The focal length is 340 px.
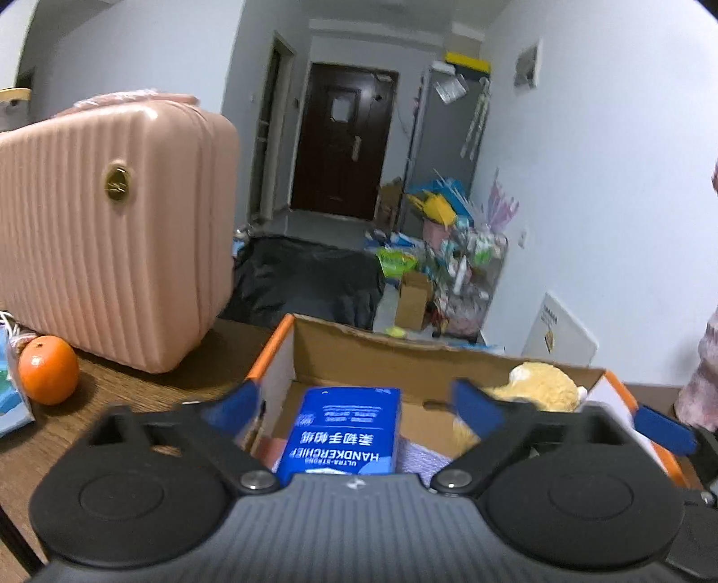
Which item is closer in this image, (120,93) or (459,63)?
(120,93)

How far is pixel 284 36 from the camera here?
2617 millimetres

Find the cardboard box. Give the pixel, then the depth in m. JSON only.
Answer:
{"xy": [404, 359], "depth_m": 0.289}

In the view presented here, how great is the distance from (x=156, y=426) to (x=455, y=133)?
2847 mm

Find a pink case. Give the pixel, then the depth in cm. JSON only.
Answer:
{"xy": [112, 233], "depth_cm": 19.7}

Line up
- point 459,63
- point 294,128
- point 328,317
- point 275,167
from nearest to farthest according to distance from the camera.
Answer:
1. point 328,317
2. point 459,63
3. point 275,167
4. point 294,128

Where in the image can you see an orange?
(48,370)

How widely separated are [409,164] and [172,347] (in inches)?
104.16

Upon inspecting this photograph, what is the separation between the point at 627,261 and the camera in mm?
757

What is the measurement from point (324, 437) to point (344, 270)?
0.906 meters

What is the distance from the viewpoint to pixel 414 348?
28.1 cm

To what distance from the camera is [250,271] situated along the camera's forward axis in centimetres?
106.9

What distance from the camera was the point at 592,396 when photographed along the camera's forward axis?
281mm

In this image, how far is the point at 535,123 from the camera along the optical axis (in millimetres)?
1436

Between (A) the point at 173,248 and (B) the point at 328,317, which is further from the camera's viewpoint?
(B) the point at 328,317

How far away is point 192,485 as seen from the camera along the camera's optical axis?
2.06 inches

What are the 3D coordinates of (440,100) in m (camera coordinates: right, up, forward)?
(0.674, 1.604, 2.301)

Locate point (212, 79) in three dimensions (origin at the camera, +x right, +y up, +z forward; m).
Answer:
(-1.060, 1.616, 1.908)

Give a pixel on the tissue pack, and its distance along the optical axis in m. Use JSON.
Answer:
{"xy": [343, 433], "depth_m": 0.146}

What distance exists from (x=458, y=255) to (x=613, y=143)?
1150mm

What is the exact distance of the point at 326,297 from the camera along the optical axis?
1.065m
